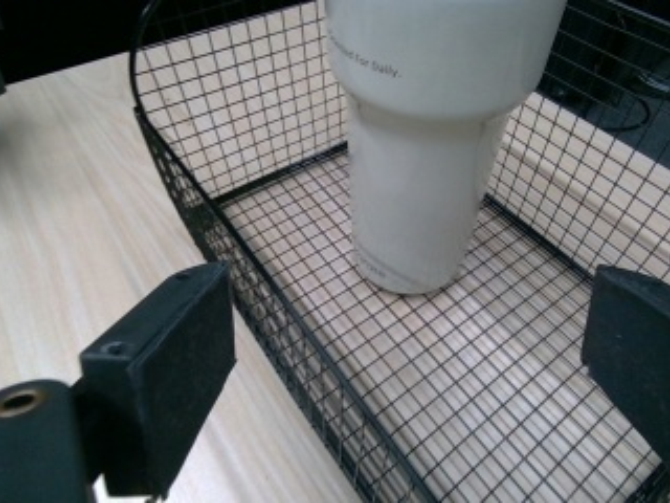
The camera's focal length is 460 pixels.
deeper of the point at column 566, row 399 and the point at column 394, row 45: The point at column 566, row 399.
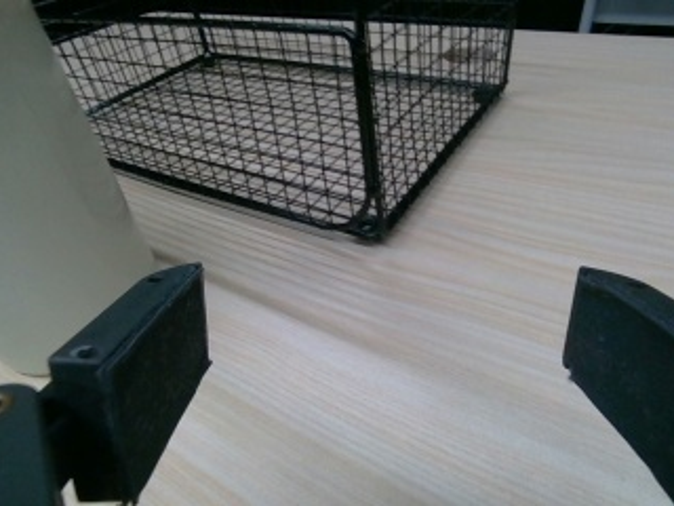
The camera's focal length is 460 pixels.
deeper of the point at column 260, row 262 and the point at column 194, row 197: The point at column 194, row 197.
